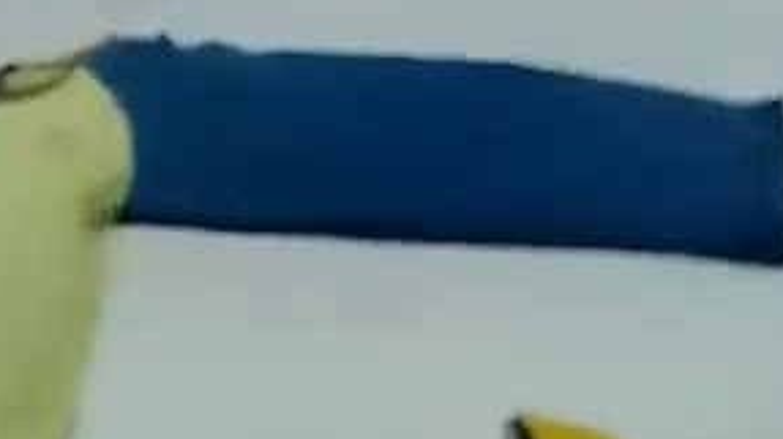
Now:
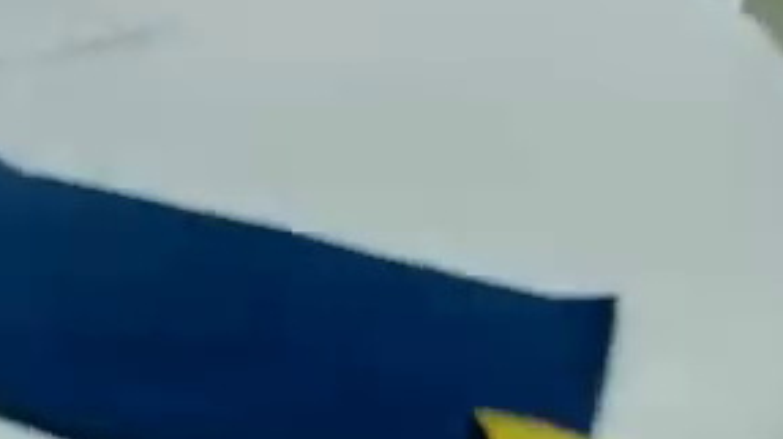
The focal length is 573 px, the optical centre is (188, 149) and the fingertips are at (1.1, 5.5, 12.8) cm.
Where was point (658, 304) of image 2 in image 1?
out of view
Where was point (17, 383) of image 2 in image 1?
[312, 202]
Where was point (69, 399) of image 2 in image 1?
[361, 210]
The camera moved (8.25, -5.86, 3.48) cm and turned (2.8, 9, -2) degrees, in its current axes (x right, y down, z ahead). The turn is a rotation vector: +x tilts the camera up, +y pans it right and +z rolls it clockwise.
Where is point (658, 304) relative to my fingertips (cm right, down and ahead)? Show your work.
In image 1: out of view, so can't triangulate
Depth ≈ 15.0 cm
Right of the camera ≈ 17.1 cm
Down from the camera ≈ 5.6 cm
Offset = (right, down, depth) - fingertips = (17.1, 5.6, 15.0) - (1.1, 5.5, 12.8) = (16.0, 0.1, 2.2) cm
Between the fingers? no
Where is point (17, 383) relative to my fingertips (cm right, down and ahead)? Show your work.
In image 1: (312, 202)
Lens distortion: too large to triangulate
Depth ≈ 21.0 cm
Right of the camera ≈ -6.9 cm
Down from the camera ≈ 9.4 cm
Offset = (right, down, depth) - fingertips = (-6.9, 9.4, 21.0) - (1.1, 5.5, 12.8) = (-8.0, 3.9, 8.2) cm
Between the fingers? no
